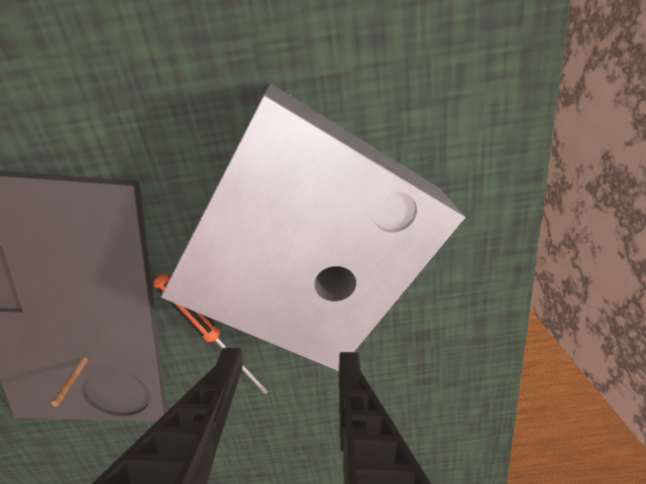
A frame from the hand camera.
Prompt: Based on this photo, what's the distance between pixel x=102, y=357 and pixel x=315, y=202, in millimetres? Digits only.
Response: 218

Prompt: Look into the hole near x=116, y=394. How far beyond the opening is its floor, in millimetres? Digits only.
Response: 4

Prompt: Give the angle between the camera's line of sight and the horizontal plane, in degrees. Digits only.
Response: 62

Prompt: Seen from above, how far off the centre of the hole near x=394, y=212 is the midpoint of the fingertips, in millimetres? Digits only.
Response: 54

